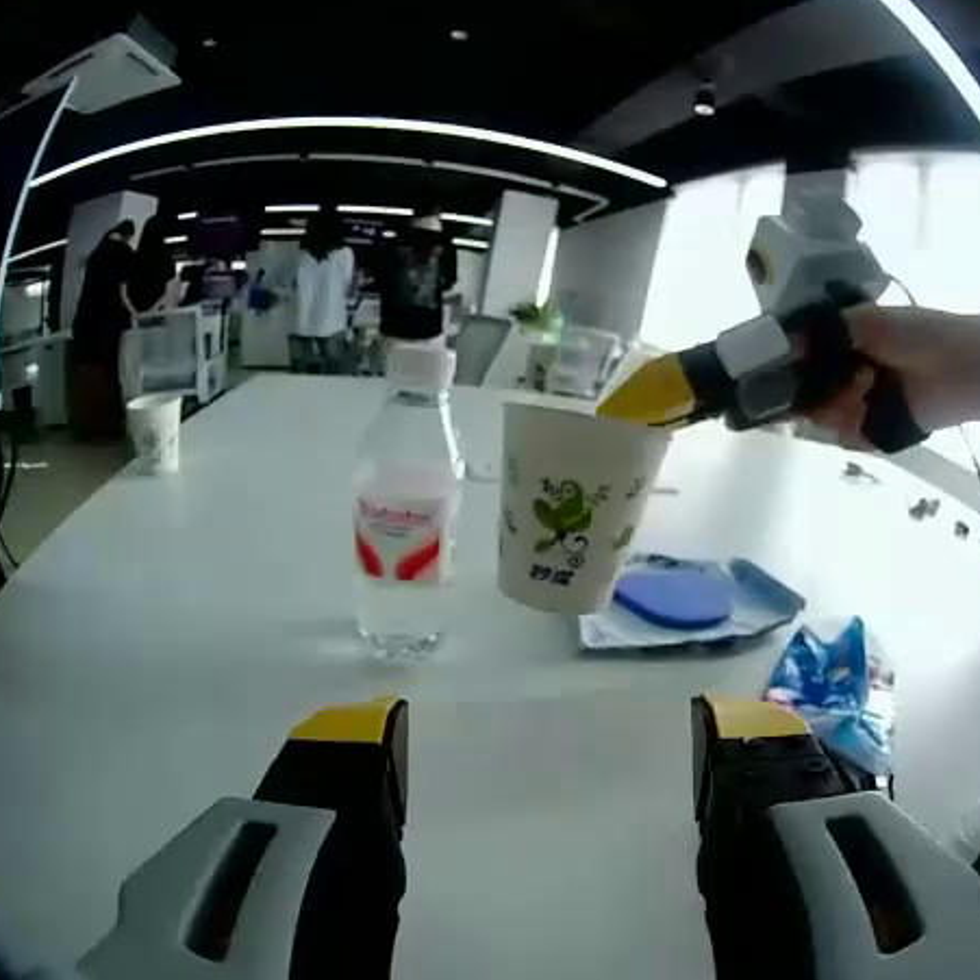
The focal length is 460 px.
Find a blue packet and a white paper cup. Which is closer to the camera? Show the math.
Blue packet: pixel (835, 676), depth ≈ 27.5 cm
White paper cup: pixel (574, 505), depth ≈ 17.8 cm
Depths: 17.8 < 27.5
Answer: white paper cup
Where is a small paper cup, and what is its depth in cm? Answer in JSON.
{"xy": [155, 431], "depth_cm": 37.7}
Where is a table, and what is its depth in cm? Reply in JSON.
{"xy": [190, 668], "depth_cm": 20.2}
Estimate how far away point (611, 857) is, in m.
0.161
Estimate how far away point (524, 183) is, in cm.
455.1
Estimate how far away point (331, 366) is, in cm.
248.8
